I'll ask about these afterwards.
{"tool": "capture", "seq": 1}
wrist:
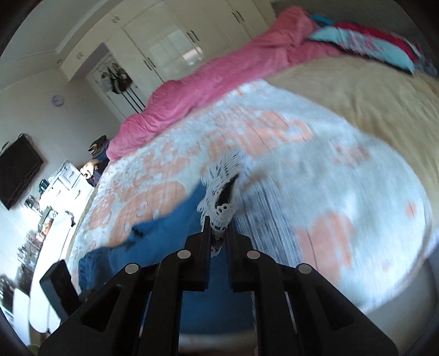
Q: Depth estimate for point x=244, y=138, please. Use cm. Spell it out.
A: Thirty-eight centimetres.
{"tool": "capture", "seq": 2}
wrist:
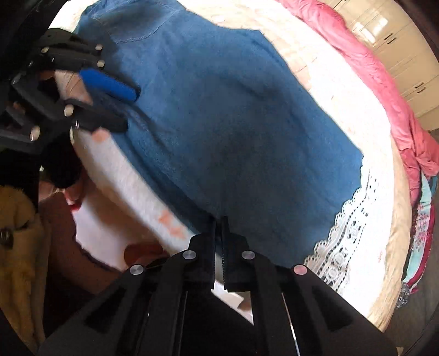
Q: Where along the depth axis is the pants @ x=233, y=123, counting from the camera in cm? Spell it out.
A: Thirteen centimetres.
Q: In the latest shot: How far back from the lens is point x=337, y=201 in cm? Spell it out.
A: Fourteen centimetres.
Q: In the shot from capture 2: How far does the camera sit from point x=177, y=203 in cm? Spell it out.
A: Twelve centimetres.
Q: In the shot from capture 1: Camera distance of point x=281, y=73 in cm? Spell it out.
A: Sixty-two centimetres.
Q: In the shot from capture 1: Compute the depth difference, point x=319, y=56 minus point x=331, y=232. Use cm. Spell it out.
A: Forty-three centimetres.
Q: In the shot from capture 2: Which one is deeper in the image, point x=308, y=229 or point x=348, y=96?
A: Point x=348, y=96.
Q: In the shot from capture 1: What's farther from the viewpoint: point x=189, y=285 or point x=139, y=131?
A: Point x=139, y=131.
